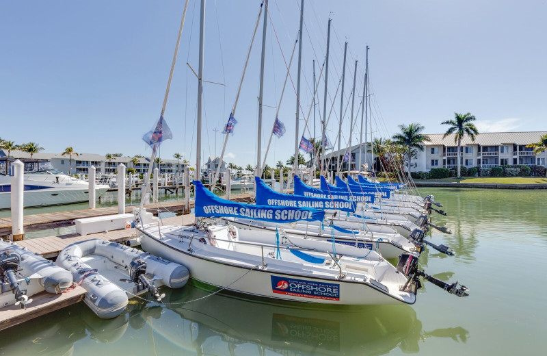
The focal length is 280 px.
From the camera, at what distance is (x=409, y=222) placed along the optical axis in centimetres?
1280

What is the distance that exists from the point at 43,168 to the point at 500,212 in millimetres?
35951

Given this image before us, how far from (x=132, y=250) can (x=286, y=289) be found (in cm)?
464

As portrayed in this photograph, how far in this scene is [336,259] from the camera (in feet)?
21.4

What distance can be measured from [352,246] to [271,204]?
8.90 feet

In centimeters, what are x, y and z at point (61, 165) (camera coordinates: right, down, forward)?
(-5592, -334, 7456)

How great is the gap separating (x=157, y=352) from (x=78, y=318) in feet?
7.63

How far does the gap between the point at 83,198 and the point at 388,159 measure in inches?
1985

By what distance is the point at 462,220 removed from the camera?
58.5 ft

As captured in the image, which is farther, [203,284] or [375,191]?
[375,191]

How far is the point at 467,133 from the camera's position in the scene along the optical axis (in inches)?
2095

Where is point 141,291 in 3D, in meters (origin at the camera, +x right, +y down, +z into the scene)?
(-3.19, 2.75, 6.80)

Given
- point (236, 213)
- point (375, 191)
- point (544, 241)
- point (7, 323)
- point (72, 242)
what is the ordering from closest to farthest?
point (7, 323) < point (236, 213) < point (72, 242) < point (544, 241) < point (375, 191)

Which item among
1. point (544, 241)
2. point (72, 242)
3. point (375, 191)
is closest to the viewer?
point (72, 242)

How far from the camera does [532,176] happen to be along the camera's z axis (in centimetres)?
5353

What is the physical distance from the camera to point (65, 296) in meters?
5.89

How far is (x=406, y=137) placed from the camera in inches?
2148

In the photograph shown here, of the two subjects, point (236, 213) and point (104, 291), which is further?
point (236, 213)

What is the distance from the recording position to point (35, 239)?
9336mm

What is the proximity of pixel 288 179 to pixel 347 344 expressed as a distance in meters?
17.0

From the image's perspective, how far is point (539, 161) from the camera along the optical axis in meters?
56.4

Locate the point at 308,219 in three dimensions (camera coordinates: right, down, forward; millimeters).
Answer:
(872, 1024, 6984)

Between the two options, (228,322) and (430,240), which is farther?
(430,240)
